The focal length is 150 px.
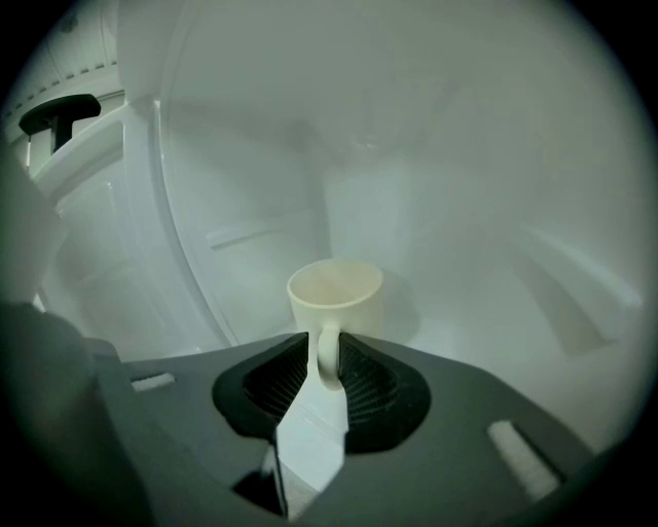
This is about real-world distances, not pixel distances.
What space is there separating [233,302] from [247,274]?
3.43 inches

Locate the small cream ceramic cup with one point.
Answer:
(335, 296)

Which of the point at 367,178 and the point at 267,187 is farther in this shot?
the point at 267,187

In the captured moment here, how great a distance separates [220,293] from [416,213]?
0.504 meters

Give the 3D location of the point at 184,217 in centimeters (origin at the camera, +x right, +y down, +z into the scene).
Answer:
(-35.1, -10.2, 29.9)

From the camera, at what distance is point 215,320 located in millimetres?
363

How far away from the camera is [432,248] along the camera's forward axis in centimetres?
26.6

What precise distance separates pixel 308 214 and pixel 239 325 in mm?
391

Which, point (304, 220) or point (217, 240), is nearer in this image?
point (217, 240)

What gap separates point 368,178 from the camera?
1.075ft

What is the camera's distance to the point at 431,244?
0.872ft

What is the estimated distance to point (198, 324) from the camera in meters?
0.342

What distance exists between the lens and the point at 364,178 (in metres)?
0.334

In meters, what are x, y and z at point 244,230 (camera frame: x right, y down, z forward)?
(-0.217, -0.077, 0.380)

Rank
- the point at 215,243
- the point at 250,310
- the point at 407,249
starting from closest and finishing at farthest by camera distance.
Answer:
1. the point at 407,249
2. the point at 215,243
3. the point at 250,310

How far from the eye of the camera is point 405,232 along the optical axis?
29.6 centimetres

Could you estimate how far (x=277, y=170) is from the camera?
1.327 ft

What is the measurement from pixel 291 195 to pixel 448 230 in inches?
15.88
